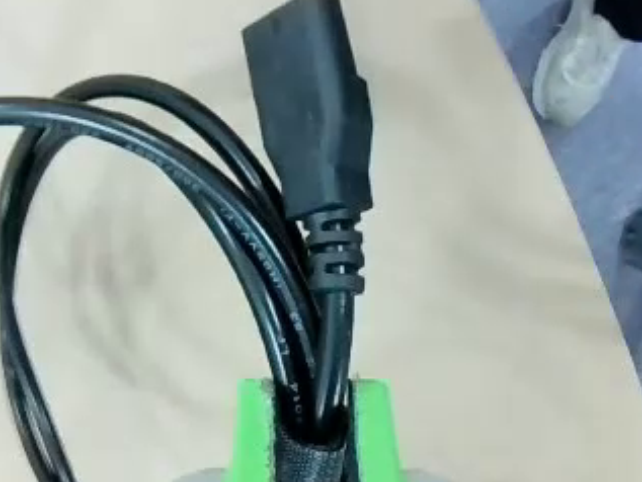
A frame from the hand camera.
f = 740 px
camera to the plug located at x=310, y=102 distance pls Roughly 14.5 centimeters.
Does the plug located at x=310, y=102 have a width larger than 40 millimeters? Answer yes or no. no
